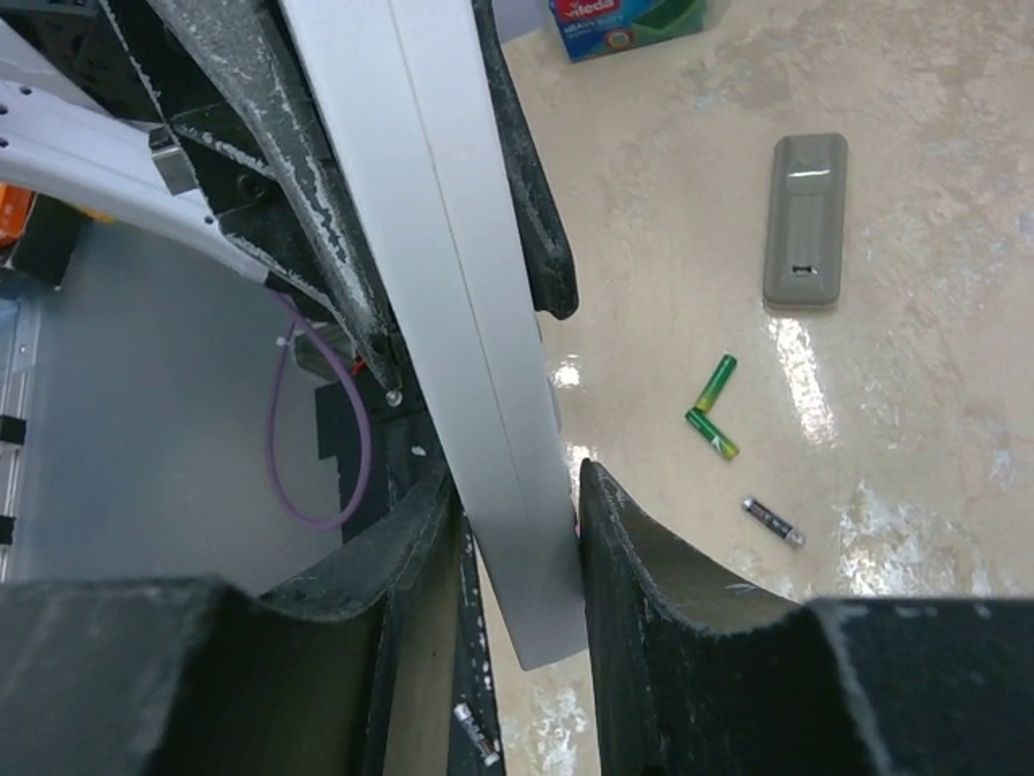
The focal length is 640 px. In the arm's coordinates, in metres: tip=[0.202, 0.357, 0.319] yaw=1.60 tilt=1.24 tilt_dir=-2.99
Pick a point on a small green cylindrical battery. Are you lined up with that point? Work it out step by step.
Small green cylindrical battery: pixel (695, 416)
Where the gripper would land if it went straight down: (523, 474)
Gap right in the picture ≈ 0.018 m
Gap up in the picture ≈ 0.103 m
Picture right, in the arm's axes = (cos(yaw), sin(yaw)) = (cos(1.60), sin(1.60)) = (-0.029, 1.000)
Picture up, in the arm's axes = (-sin(yaw), cos(yaw)) = (-1.000, -0.029)
Move = gap right · picture right + gap up · picture up = 0.018 · (-0.029, 1.000) + 0.103 · (-1.000, -0.029) = (-0.104, 0.015) m
Target = tip + move = (0.202, 0.357) + (-0.104, 0.015) = (0.098, 0.372) m
Distance to move = √((-0.104)² + 0.015²) = 0.105 m
Lined up (within 0.02 m)? 0.105 ≥ 0.02, so no
